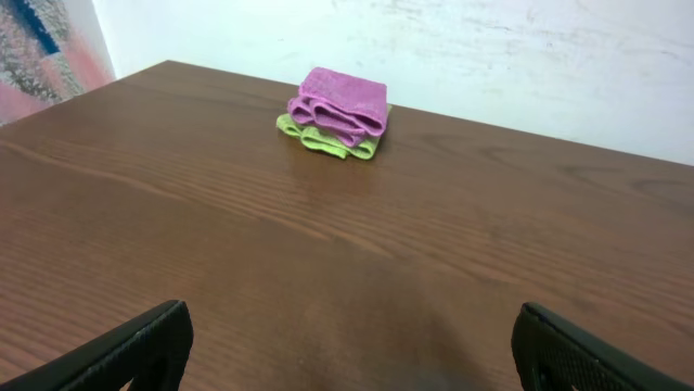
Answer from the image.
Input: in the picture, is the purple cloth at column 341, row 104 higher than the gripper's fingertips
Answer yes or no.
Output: Yes.
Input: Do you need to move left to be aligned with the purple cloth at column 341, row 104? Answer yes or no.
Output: yes
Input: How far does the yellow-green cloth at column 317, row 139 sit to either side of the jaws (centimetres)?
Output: It's 4 centimetres left.
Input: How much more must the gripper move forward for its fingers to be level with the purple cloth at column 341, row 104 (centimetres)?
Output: Roughly 36 centimetres ahead of the tips.
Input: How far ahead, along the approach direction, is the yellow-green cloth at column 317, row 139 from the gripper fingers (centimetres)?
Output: I'd say 36 centimetres.
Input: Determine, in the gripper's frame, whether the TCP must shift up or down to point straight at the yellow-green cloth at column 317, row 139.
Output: It's down in the gripper's frame.
